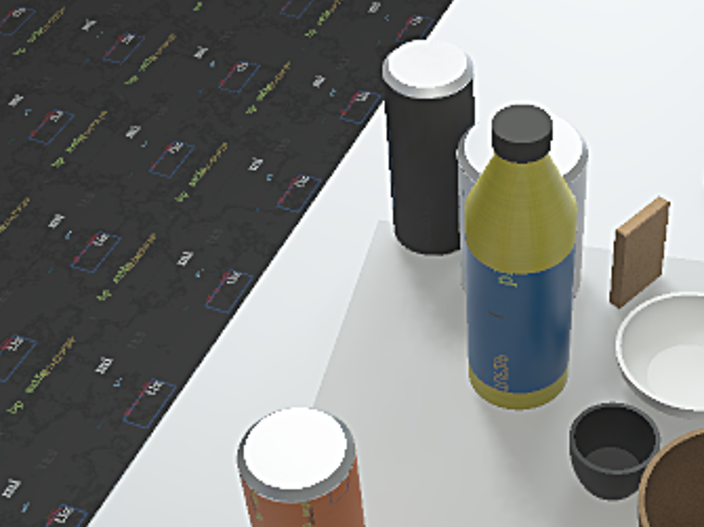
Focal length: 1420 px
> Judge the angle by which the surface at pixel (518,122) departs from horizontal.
0°
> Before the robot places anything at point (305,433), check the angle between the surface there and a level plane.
0°
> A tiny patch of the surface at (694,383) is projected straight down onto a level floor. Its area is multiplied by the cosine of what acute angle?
0°
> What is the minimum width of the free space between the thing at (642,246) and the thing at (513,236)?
49 mm
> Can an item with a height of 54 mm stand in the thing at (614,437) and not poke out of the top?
no
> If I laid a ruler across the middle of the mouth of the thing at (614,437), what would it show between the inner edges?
43 mm
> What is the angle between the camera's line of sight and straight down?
45°
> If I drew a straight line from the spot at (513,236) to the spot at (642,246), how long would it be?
150 mm
